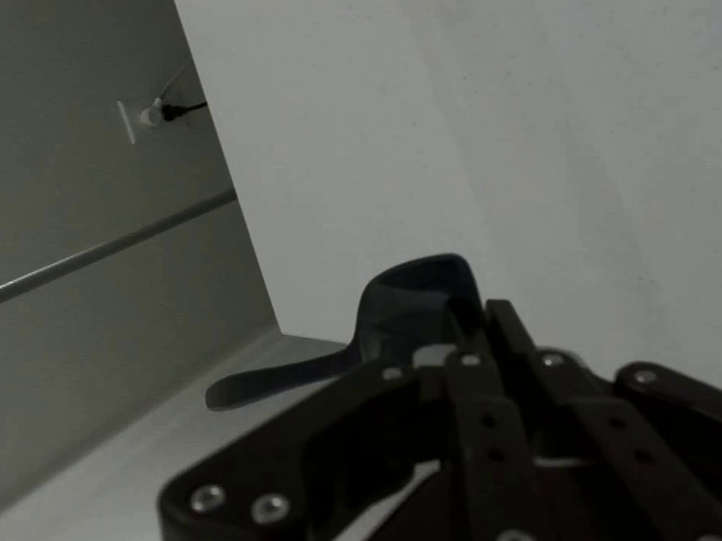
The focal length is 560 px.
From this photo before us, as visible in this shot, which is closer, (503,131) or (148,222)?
(503,131)

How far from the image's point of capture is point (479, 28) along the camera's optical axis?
0.363m

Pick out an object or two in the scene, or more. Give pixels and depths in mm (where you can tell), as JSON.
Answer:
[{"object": "pole", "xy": [87, 255], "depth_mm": 706}, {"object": "handle", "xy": [278, 384]}]

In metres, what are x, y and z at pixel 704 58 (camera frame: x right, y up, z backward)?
(0.188, 0.116, -0.300)

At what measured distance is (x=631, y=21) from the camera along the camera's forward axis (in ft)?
1.026

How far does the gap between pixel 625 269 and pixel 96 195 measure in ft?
2.634

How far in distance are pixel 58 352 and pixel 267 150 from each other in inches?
22.47

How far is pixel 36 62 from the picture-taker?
825 millimetres

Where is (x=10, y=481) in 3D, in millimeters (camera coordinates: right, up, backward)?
(-516, -311, -842)

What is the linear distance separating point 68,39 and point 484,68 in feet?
2.421

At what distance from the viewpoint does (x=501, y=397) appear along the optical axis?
10.7cm

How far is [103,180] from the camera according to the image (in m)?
0.905

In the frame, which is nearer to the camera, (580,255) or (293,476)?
(293,476)

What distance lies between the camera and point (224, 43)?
1.658 feet

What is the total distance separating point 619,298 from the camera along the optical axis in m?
0.388

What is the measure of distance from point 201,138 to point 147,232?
0.673 ft

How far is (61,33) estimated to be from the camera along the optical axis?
0.847m
